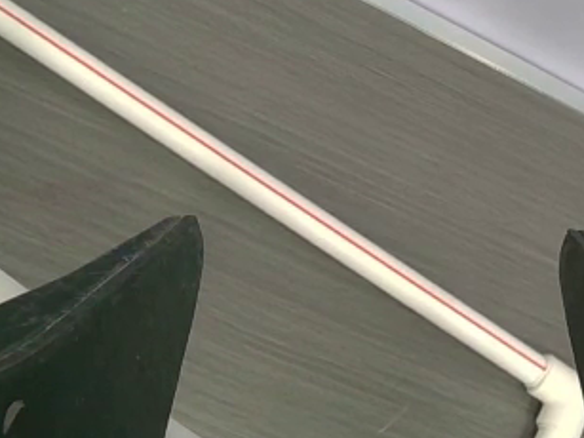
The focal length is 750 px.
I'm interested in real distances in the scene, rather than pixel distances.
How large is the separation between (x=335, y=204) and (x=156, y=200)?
0.13m

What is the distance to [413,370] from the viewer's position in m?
0.56

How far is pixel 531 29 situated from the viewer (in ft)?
2.08

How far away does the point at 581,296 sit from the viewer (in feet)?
0.43

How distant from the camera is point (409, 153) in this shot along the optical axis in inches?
23.78

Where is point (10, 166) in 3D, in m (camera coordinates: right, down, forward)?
(-0.193, -0.038, 0.542)

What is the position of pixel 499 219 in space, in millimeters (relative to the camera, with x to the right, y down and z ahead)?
(171, 1, 602)

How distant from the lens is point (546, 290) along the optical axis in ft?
1.95

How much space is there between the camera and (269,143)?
58.2 centimetres

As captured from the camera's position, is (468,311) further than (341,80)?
No

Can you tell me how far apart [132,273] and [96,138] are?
45.9 cm

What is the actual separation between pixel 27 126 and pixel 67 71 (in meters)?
0.05

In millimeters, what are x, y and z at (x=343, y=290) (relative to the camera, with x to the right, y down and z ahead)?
(39, 52, 562)

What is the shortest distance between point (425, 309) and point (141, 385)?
44.5cm

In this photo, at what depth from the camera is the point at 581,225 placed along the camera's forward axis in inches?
24.30

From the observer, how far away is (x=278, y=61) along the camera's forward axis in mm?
604

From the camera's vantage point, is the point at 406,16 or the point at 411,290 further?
the point at 406,16

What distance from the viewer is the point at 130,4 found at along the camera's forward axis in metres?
0.59

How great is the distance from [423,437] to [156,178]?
269 mm

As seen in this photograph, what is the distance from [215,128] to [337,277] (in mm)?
146

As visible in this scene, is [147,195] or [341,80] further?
[341,80]
